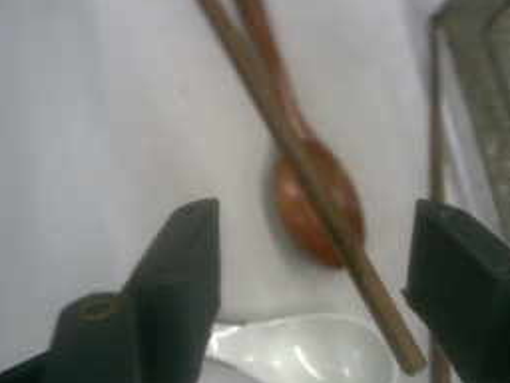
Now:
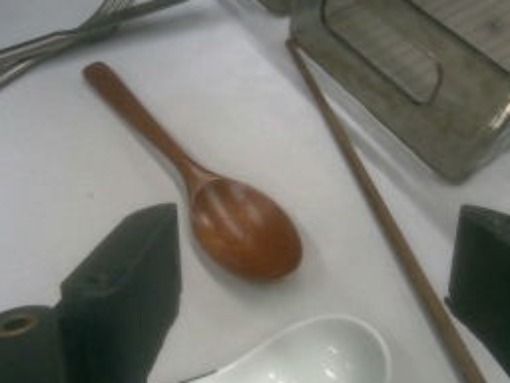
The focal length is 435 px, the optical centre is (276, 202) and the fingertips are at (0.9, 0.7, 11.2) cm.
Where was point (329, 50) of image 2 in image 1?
[471, 48]
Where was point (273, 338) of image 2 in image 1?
[305, 316]
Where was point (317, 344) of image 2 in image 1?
[343, 340]
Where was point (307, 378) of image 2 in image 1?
[325, 365]
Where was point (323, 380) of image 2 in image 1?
[338, 373]
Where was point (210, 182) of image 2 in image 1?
[301, 140]
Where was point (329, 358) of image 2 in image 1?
[350, 358]
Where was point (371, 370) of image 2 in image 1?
[379, 382]
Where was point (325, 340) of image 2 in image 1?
[350, 341]
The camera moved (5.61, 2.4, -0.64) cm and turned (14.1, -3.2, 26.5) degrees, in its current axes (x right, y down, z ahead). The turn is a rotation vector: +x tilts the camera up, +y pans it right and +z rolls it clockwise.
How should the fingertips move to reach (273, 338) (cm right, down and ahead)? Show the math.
In image 1: (305, 316)
Lens distortion: small
With the camera's turn undone = (305, 316) rotated by (-14.1, 3.2, -26.5) degrees = (412, 404)
Parallax in x = 412 - 273 = 139 px
Pixels from centre = 412 - 276 = 136 px
Depth = (focal length * move right - pixels from centre * move ahead) / parallax = (435 * 5.61 - 136 * (-0.64)) / 139 = (2440.35 - (-87.04)) / 139 = 2527.39 / 139 = 18.2 cm
Right of the camera = (x - centre x) * depth / focal length = (273 - 276) * 18.2 / 435 = -0.1 cm
Down from the camera = (y - centre y) * depth / focal length = (338 - 202) * 18.2 / 435 = 5.7 cm
From the fingertips = (right, down, depth) - fingertips = (-0.1, 5.7, 18.2) - (0.9, 0.7, 11.2) = (-1.0, 5.0, 7.0) cm
If I closed now, would that point be between the fingertips? no
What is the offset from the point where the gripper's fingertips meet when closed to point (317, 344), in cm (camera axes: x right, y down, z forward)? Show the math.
In image 1: (343, 340)
Lens distortion: small
With the camera's turn undone = (343, 340) rotated by (-14.1, 3.2, -26.5) degrees = (464, 411)
Parallax in x = 464 - 317 = 147 px
Pixels from centre = 464 - 276 = 188 px
Depth = (focal length * move right - pixels from centre * move ahead) / parallax = (435 * 5.61 - 188 * (-0.64)) / 147 = (2440.35 - (-120.32)) / 147 = 2560.67 / 147 = 17.4 cm
Right of the camera = (x - centre x) * depth / focal length = (317 - 276) * 17.4 / 435 = 1.6 cm
Down from the camera = (y - centre y) * depth / focal length = (344 - 202) * 17.4 / 435 = 5.7 cm
From the fingertips = (right, down, depth) - fingertips = (1.6, 5.7, 17.4) - (0.9, 0.7, 11.2) = (0.7, 5.0, 6.2) cm
If I closed now, would that point be between the fingertips? no
